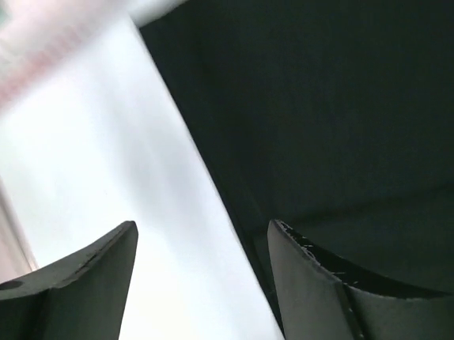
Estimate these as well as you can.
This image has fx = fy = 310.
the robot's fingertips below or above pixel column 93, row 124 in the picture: below
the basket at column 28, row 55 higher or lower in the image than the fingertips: higher
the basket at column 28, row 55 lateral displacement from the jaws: 14.3 cm to the left
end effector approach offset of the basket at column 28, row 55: 16.7 cm
